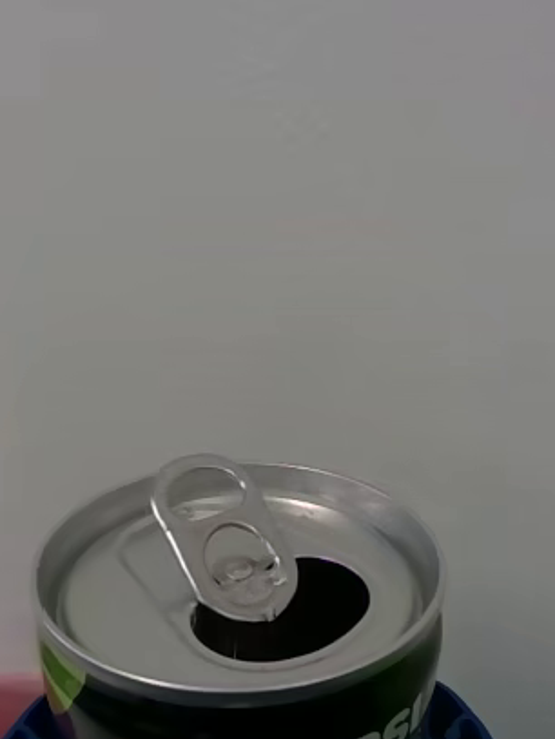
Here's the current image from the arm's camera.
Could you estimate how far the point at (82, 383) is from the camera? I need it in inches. 9.4 inches.
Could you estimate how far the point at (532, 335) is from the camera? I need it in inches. 7.1 inches.
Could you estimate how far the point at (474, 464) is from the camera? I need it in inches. 7.7 inches.
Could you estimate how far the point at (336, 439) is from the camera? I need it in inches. 8.2 inches.
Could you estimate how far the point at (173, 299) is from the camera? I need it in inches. 8.5 inches.
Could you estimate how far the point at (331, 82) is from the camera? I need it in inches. 7.1 inches.
